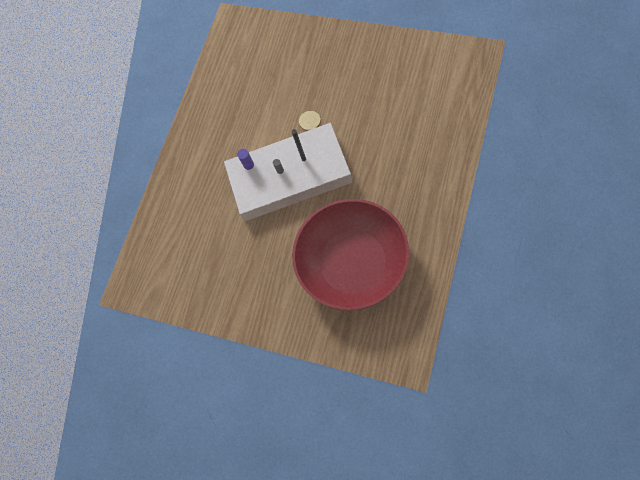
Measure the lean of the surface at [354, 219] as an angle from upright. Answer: Approximately 49 degrees.
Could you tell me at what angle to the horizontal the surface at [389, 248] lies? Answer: Approximately 36 degrees.
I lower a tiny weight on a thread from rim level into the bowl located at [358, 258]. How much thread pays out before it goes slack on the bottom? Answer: Approximately 23 millimeters.
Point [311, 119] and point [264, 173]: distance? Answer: Approximately 76 millimeters.
